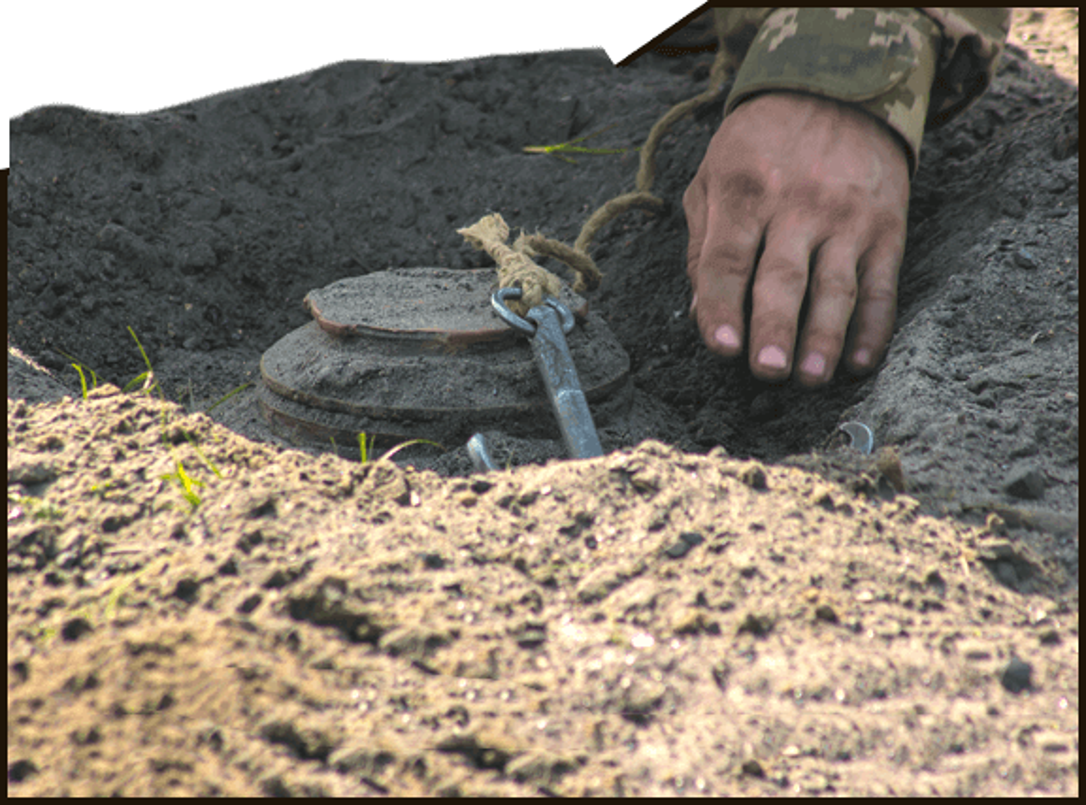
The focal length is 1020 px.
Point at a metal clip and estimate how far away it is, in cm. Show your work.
Pixel: (551, 372)
Opposite edges: (519, 289), (574, 457)
Apparent size = sqrt((574 - 519)^2 + (457 - 289)^2) = 177 px
Physical size ≈ 9.7 cm
Depth = focal length * physical size / apparent size = 1020 * 9.7 / 177 = 55.9 cm
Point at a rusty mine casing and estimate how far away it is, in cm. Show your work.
Pixel: (427, 362)
Opposite edges: (261, 366), (626, 359)
Apparent size = sqrt((626 - 261)^2 + (366 - 359)^2) = 365 px
Physical size ≈ 20.9 cm
Depth = focal length * physical size / apparent size = 1020 * 20.9 / 365 = 58.4 cm
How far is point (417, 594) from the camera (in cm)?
38.0
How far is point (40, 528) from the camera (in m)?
0.401
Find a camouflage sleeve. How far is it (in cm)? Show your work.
Pixel: (868, 61)
Opposite edges: (721, 46), (992, 68)
Apparent size = sqrt((992 - 721)^2 + (68 - 46)^2) = 272 px
Physical size ≈ 17.3 cm
Depth = focal length * physical size / apparent size = 1020 * 17.3 / 272 = 64.9 cm
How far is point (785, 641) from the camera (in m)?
0.372
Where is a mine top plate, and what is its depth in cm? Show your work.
Pixel: (421, 306)
Opposite edges: (304, 302), (587, 306)
Apparent size = sqrt((587 - 304)^2 + (306 - 302)^2) = 283 px
Physical size ≈ 17.2 cm
Depth = focal length * physical size / apparent size = 1020 * 17.2 / 283 = 62.0 cm
